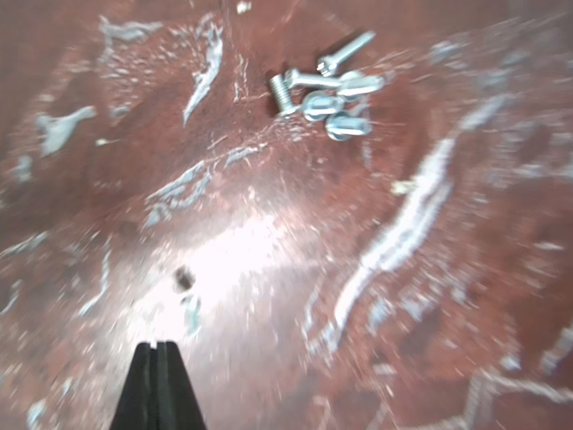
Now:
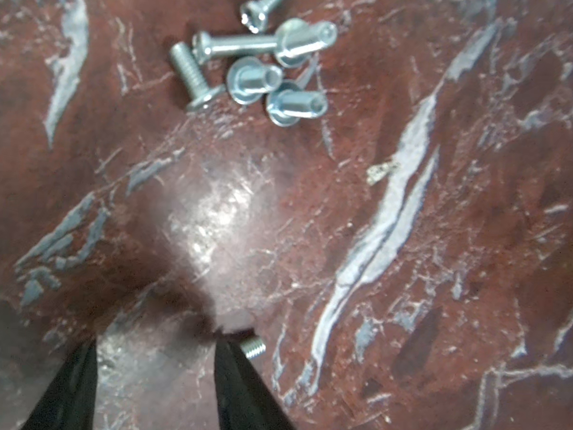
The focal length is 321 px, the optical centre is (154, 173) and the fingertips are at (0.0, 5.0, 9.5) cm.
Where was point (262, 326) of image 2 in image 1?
[300, 284]
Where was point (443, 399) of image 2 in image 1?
[439, 387]
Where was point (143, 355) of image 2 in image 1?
[213, 284]
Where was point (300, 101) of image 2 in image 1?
[351, 124]
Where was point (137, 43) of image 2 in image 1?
[249, 71]
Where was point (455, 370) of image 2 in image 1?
[452, 364]
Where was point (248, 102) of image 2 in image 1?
[315, 120]
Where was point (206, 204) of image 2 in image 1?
[275, 184]
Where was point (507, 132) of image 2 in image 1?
[507, 176]
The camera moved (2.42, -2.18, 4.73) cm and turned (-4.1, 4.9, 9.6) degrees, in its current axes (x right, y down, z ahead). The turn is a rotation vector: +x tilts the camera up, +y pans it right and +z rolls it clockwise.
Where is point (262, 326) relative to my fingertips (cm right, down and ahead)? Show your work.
Same point in image 1: (300, 284)
Lens distortion: small
Without the rotation = (300, 284) rotated by (4.1, -4.9, -9.6) degrees = (279, 233)
Shift in y = 233 − 326 = -93 px
Pixels from centre = 233 − 173 = 60 px
Depth = (focal length × move down − pixels from centre × move ahead) ÷ shift = (321 × (-2.18) − 60 × 4.73) ÷ (-93) = (-699.78 − 283.8) ÷ (-93) = -983.58 ÷ (-93) = 10.6 cm
Right of the camera ≈ 3.6 cm
Down from the camera ≈ 4.8 cm
From the fingertips = (right, down, depth) − fingertips = (3.6, 4.8, 10.6) − (0.0, 5.0, 9.5) = (3.6, -0.2, 1.1) cm
Between the fingers? maybe
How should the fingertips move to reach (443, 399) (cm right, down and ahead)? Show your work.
Same point in image 1: (439, 387)
Lens distortion: small
Without the rotation = (439, 387) rotated by (4.1, -4.9, -9.6) degrees = (410, 300)
Shift in y = 300 − 399 = -99 px
Pixels from centre = 300 − 173 = 127 px
Depth = (focal length × move down − pixels from centre × move ahead) ÷ shift = (321 × (-2.18) − 127 × 4.73) ÷ (-99) = (-699.78 − 600.71) ÷ (-99) = -1300.49 ÷ (-99) = 13.1 cm
Right of the camera ≈ 11.9 cm
Down from the camera ≈ 8.7 cm
From the fingertips = (right, down, depth) − fingertips = (11.9, 8.7, 13.1) − (0.0, 5.0, 9.5) = (11.9, 3.7, 3.6) cm
Between the fingers? no
